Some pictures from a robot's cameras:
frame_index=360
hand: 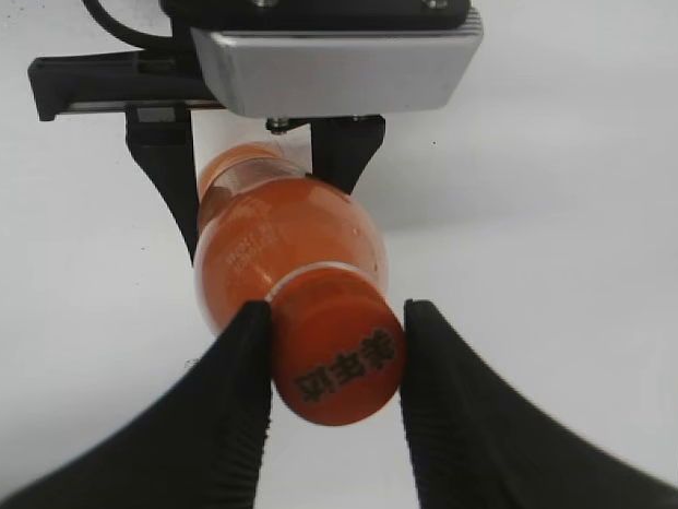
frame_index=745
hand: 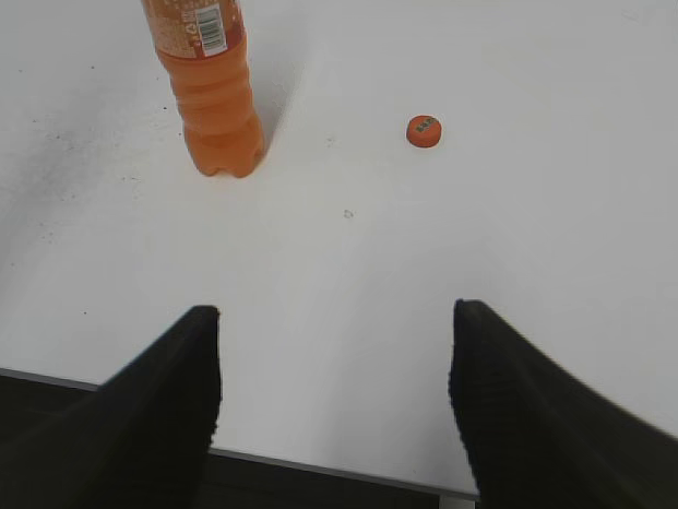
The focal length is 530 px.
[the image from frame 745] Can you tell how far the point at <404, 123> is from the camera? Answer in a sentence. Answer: That's 491 millimeters.
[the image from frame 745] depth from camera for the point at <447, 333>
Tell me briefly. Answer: Estimated at 373 millimeters.
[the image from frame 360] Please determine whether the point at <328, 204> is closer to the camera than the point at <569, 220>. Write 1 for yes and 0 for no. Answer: 1
